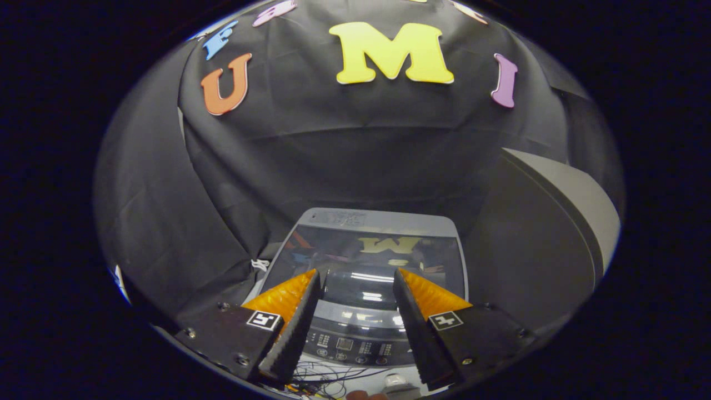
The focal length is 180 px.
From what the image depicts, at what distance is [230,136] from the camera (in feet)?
1.31

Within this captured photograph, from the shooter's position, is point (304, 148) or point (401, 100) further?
point (304, 148)

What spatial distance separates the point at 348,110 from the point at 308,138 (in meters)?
0.13

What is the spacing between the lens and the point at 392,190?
48.7 centimetres

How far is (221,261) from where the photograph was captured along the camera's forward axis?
595 millimetres

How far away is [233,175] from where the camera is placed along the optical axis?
499 millimetres

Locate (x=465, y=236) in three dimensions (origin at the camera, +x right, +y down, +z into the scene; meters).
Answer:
(0.387, 0.144, 0.566)

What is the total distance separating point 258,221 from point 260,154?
325mm

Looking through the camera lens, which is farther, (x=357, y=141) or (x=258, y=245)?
(x=258, y=245)

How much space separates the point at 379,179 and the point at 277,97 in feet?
1.22

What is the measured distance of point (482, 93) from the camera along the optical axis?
0.901 feet

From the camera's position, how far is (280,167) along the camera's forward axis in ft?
1.54

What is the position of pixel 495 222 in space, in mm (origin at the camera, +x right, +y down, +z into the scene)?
(442, 74, 460)

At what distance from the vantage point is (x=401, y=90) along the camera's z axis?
1.027ft

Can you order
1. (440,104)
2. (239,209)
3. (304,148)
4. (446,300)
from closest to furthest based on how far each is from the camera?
(446,300)
(440,104)
(304,148)
(239,209)

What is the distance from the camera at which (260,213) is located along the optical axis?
0.61 m

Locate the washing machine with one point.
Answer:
(366,261)

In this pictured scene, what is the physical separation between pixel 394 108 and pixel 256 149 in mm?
395
